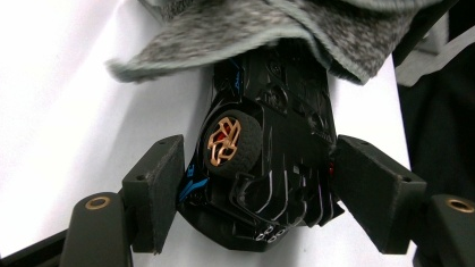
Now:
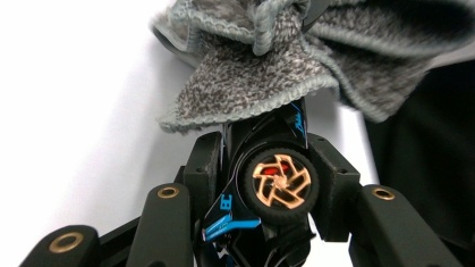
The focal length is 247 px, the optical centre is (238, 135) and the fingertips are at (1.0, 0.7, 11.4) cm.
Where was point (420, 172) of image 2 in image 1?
[453, 150]
